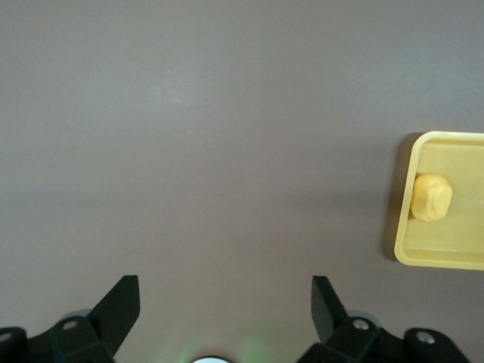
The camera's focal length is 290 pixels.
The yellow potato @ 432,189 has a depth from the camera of 20.6 inches.
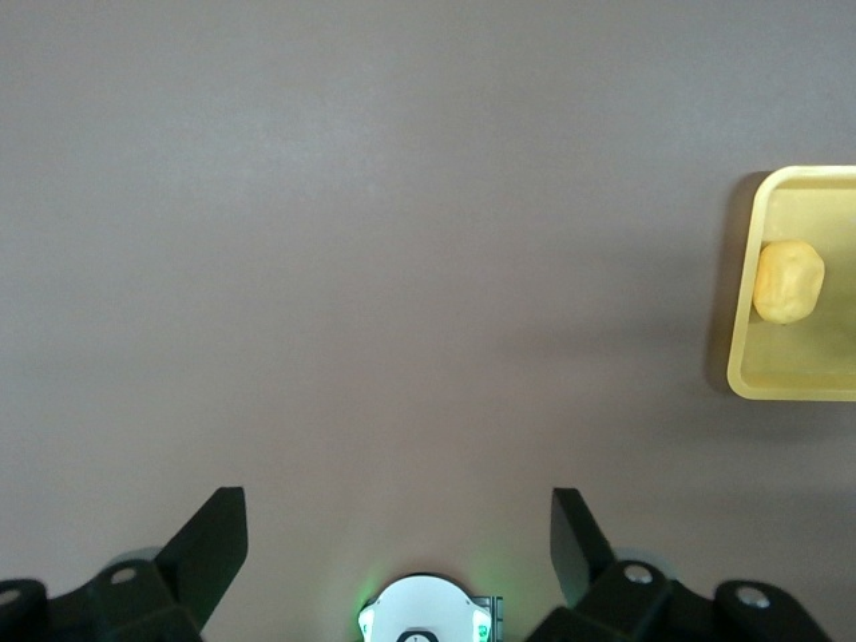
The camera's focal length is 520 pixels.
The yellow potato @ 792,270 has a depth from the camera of 21.5 inches.
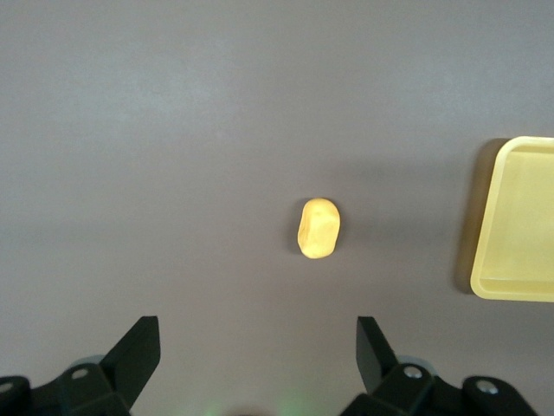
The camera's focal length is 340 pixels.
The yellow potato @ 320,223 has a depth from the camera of 19.0 inches.
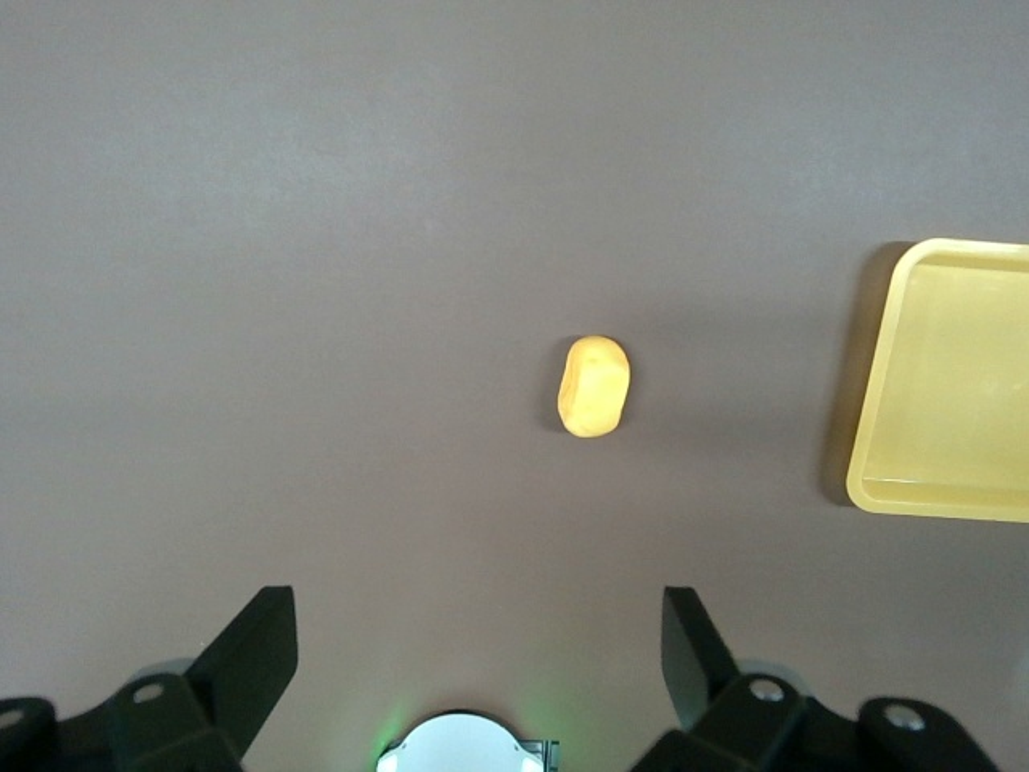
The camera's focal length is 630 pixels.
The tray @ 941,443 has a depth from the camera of 23.9 inches.
